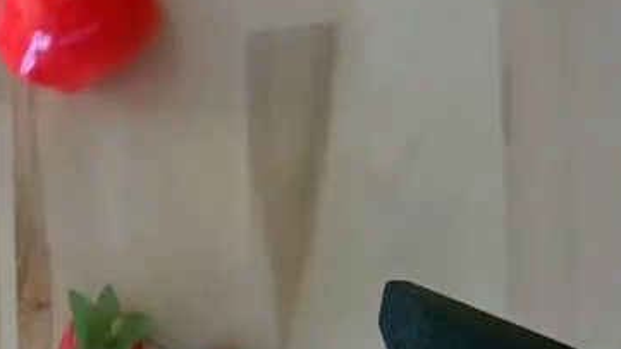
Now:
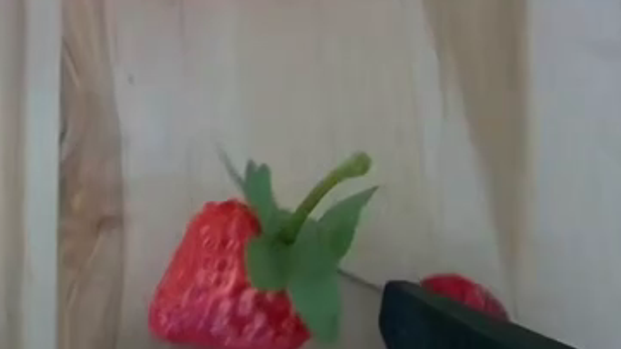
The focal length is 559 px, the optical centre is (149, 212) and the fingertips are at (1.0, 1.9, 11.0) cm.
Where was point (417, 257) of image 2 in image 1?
[222, 333]
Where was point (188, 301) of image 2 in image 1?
out of view
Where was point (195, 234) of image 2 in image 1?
[67, 331]
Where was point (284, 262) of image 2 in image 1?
out of view
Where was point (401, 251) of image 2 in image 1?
[212, 329]
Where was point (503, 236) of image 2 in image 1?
[280, 323]
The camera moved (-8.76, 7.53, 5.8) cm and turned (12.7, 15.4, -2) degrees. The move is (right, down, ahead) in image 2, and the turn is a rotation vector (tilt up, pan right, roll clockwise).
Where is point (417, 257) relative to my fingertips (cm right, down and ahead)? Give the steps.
In image 1: (222, 333)
Lens distortion: small
Without the rotation = (222, 333) rotated by (-12.7, -15.4, 2) degrees = (63, 473)
Disparity in x = 63 − 417 = -354 px
Pixels from centre = 63 − 149 = -86 px
Depth = (focal length × move right − pixels from centre × move ahead) ÷ disparity = (559 × (-8.76) − (-86) × 5.8) ÷ (-354) = (-4896.84 − (-498.8)) ÷ (-354) = -4398.04 ÷ (-354) = 12.4 cm
Right of the camera = (x − centre x) × depth ÷ focal length = (417 − 149) × 12.4 ÷ 559 = 5.9 cm
Down from the camera = (y − centre y) × depth ÷ focal length = (257 − 212) × 12.4 ÷ 559 = 1.0 cm
Offset = (right, down, depth) − fingertips = (5.9, 1.0, 12.4) − (1.0, 1.9, 11.0) = (4.9, -0.9, 1.4) cm
Between the fingers? no
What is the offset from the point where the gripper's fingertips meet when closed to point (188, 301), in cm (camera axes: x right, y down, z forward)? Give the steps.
In image 1: out of view, so can't triangulate
Depth by eye ≈ 10.2 cm
Right of the camera = (x − centre x) × depth ÷ focal length = (188 − 149) × 10.2 ÷ 559 = 0.7 cm
Down from the camera = (y − centre y) × depth ÷ focal length = (301 − 212) × 10.2 ÷ 559 = 1.6 cm
Offset = (right, down, depth) − fingertips = (0.7, 1.6, 10.2) − (1.0, 1.9, 11.0) = (-0.3, -0.3, -0.8) cm
Between the fingers? yes
